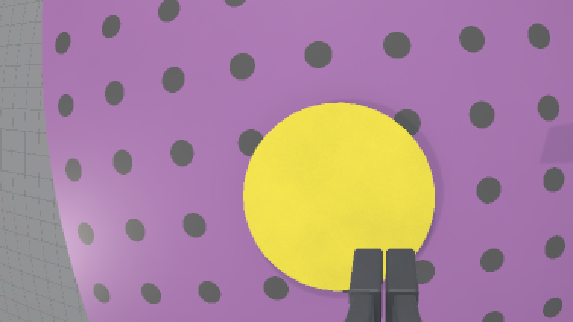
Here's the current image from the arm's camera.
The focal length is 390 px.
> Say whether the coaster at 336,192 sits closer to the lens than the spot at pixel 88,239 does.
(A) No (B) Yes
B
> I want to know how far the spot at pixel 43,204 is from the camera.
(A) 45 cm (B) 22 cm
B
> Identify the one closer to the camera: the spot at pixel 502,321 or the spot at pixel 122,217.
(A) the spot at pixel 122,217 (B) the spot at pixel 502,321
B
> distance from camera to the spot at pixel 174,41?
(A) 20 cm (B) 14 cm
A
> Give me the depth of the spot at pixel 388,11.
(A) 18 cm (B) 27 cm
A
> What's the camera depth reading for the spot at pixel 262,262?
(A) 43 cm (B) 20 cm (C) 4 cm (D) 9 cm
B
